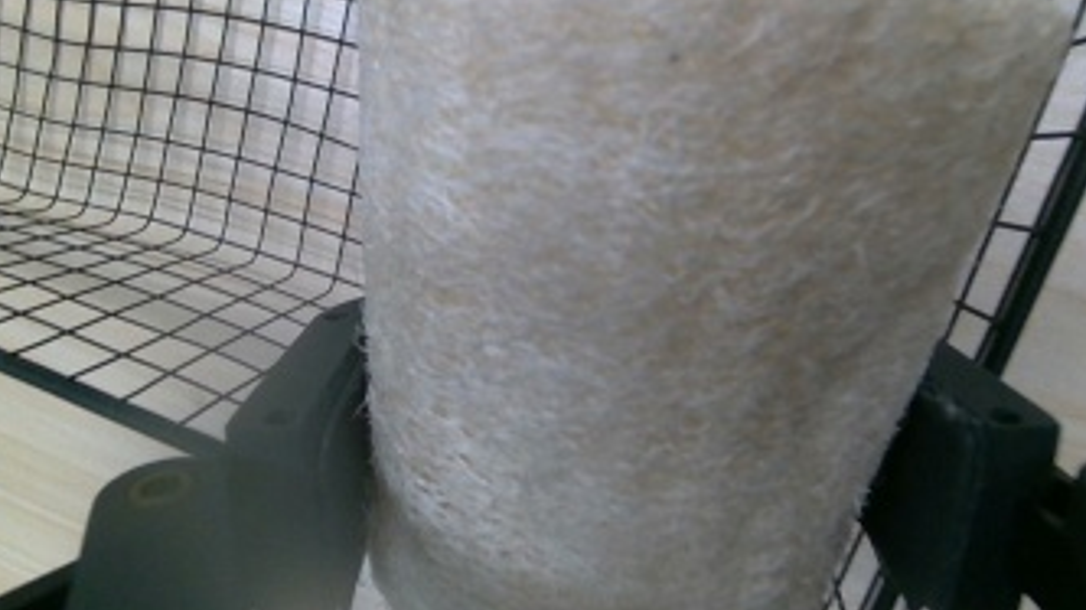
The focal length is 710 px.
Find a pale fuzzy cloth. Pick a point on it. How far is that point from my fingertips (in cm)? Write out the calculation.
Where the fingertips would meet: pixel (596, 340), depth ≈ 11.2 cm
Pale fuzzy cloth: pixel (702, 102), depth ≈ 4.0 cm
Forward = object depth - fingertip depth = 4.0 - 11.2 = -7.2 cm
Right of the fingertips ≈ 0.0 cm
Down from the fingertips ≈ -1.8 cm
Distance = √(forward² + right² + down²) = √((-7.2)² + 0.0² + (-1.8)²) = 7.4 cm
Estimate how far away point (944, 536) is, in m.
0.07
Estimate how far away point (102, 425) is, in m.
0.24
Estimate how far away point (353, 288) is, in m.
0.20
